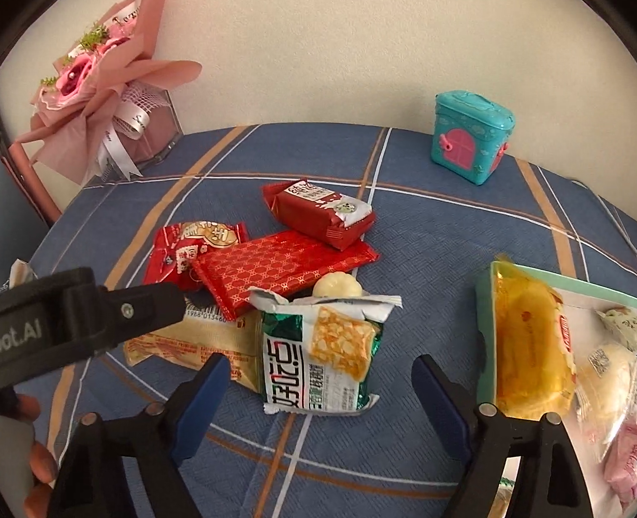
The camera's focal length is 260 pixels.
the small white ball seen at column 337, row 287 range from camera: 13.5 cm
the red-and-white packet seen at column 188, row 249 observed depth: 15.8 cm
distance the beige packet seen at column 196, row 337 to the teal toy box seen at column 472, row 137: 28.5 cm
